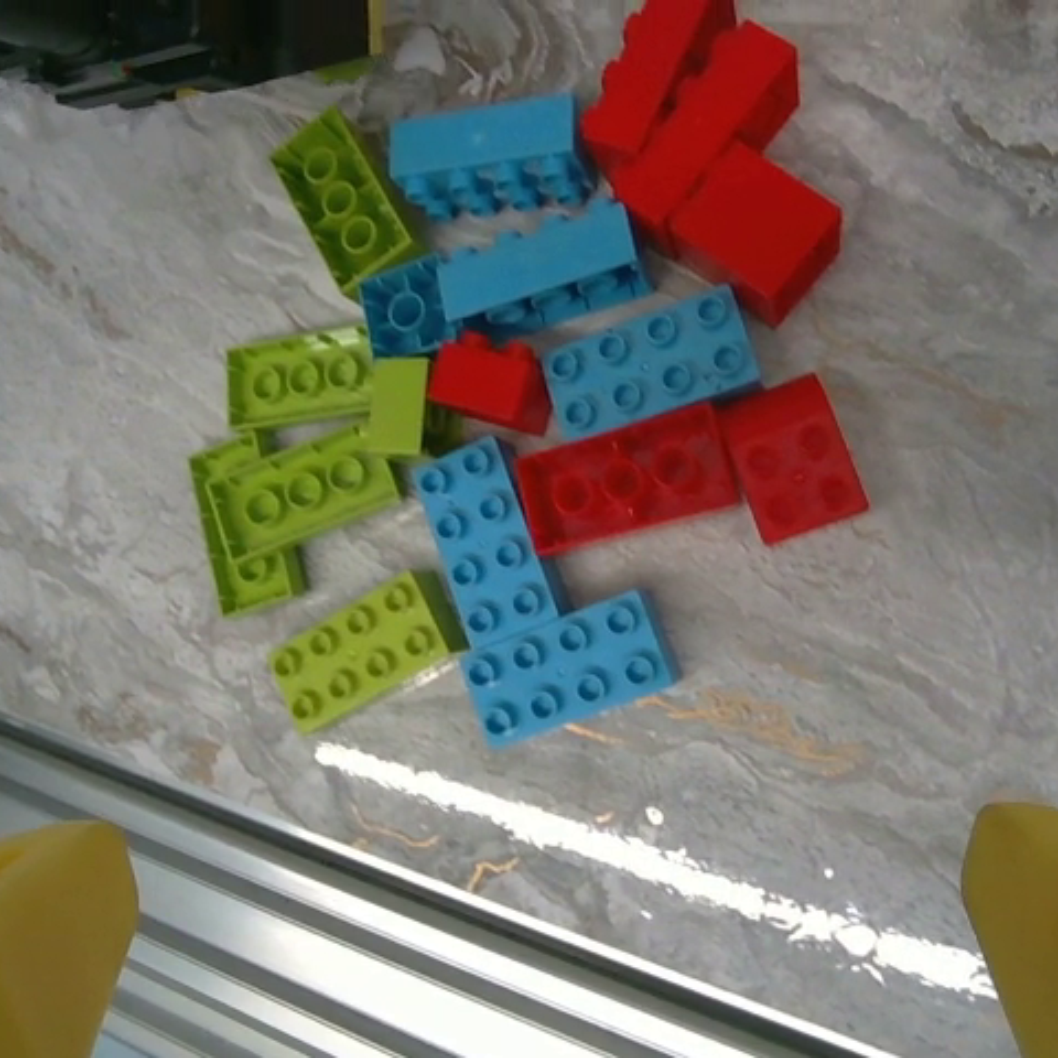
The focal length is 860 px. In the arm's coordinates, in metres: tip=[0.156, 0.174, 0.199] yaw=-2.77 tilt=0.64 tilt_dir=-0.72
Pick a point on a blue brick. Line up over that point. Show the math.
Blue brick: pixel (583, 666)
Spot straight below the gripper: (742, 703)
Gap right in the image ~ -0.046 m
Gap up in the image ~ 0.012 m
Image right, in the arm's axes = (cos(yaw), sin(yaw)) = (cos(-2.77), sin(-2.77)) = (-0.932, -0.363)
Image up, in the arm's axes = (-sin(yaw), cos(yaw)) = (0.363, -0.932)
Move = gap right * image right + gap up * image up = -0.046 * (-0.932, -0.363) + 0.012 * (0.363, -0.932) = (0.047, 0.006) m
Goal = tip + move = (0.156, 0.174) + (0.047, 0.006) = (0.203, 0.180) m
Distance to move = sqrt(0.047**2 + 0.006**2) = 0.047 m
Already lined up (within 0.02 m)? 0.047 >= 0.02, so no
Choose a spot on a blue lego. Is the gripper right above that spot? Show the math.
Blue lego: pixel (684, 353)
Spot straight below the gripper: (742, 703)
Gap right in the image ~ -0.010 m
Gap up in the image ~ 0.107 m
Image right, in the arm's axes = (cos(yaw), sin(yaw)) = (cos(-2.77), sin(-2.77)) = (-0.932, -0.363)
Image up, in the arm's axes = (-sin(yaw), cos(yaw)) = (0.363, -0.932)
Move = gap right * image right + gap up * image up = -0.010 * (-0.932, -0.363) + 0.107 * (0.363, -0.932) = (0.048, -0.096) m
Goal = tip + move = (0.156, 0.174) + (0.048, -0.096) = (0.204, 0.078) m
Distance to move = sqrt(0.048**2 + (-0.096)**2) = 0.107 m
Lined up (within 0.02 m)? 0.107 >= 0.02, so no
